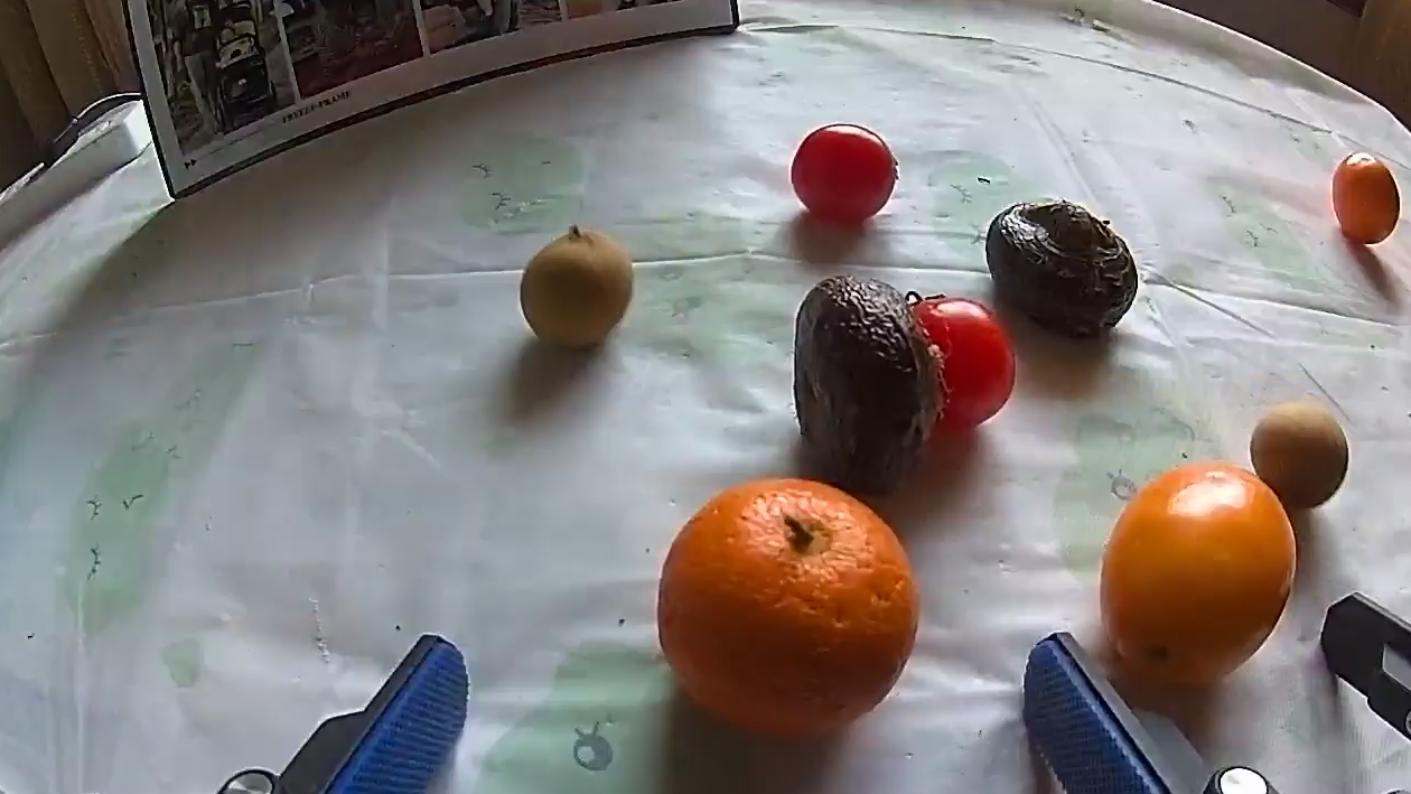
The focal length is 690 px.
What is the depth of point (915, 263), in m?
0.18
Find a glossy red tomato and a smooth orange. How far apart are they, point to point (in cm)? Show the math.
Glossy red tomato: pixel (969, 336), depth ≈ 13.0 cm
Smooth orange: pixel (788, 609), depth ≈ 8.8 cm
Gap in the image plane ≈ 5.8 cm
Depth gap = 13.0 - 8.8 = 4.2 cm
Straight-line distance = √(gap in the image plane² + depth gap²) = √(5.8² + 4.2²) = 7.2 cm
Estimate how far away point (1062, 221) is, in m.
0.15
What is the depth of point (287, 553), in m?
0.13
